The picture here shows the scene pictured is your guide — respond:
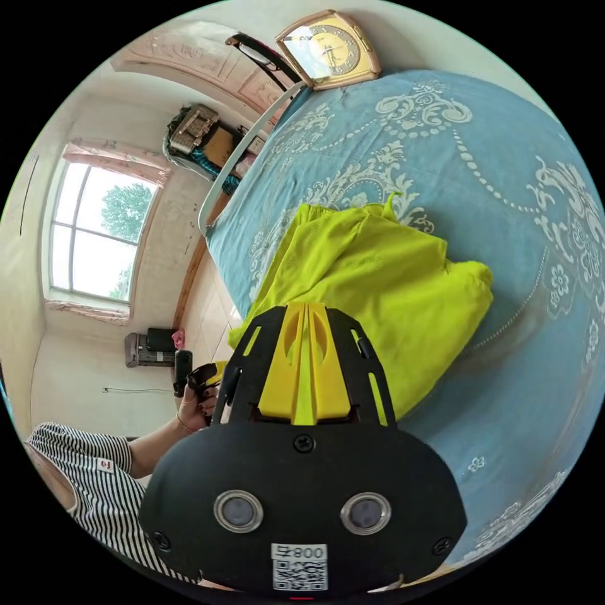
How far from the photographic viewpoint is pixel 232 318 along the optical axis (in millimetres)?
1852

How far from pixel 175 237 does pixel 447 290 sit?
12.254 feet

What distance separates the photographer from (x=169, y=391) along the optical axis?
284.0 centimetres

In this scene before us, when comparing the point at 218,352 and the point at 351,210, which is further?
the point at 218,352

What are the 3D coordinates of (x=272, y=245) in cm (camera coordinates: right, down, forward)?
(-8.7, -16.4, 45.5)

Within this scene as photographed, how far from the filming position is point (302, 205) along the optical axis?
0.345 meters

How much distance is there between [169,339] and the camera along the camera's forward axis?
10.793ft

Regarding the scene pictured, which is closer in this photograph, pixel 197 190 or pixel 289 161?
pixel 289 161

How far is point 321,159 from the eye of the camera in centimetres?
39.7

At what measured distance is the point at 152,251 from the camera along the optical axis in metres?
2.422

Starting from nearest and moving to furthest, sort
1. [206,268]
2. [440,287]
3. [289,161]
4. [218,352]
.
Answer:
[440,287]
[289,161]
[218,352]
[206,268]

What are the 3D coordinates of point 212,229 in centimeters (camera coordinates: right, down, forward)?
(-46.8, -39.2, 77.6)

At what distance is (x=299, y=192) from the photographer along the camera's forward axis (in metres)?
0.428

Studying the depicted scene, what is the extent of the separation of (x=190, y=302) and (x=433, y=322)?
3892mm

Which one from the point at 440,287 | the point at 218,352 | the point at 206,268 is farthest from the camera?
the point at 206,268

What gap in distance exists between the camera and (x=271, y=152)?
59.3 cm

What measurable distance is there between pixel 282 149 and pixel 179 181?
282.7 centimetres

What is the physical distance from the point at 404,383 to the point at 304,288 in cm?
20.7

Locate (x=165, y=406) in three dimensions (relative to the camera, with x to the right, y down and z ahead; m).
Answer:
(-2.761, 1.987, 2.488)

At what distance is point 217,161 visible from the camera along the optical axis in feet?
5.505

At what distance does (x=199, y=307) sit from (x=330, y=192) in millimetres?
3034

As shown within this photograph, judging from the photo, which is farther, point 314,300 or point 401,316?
point 314,300

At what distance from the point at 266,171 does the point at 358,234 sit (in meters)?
0.615
